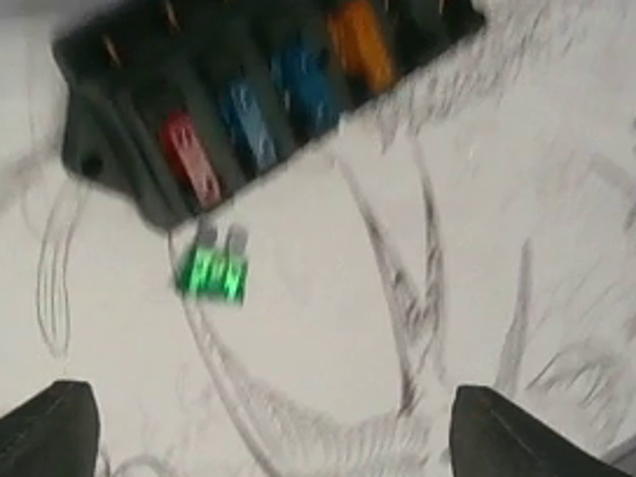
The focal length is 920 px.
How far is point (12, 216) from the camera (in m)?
0.209
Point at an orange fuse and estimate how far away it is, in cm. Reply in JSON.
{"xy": [361, 47], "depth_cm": 19.9}
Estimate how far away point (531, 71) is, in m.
0.278
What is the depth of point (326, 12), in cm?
19.9
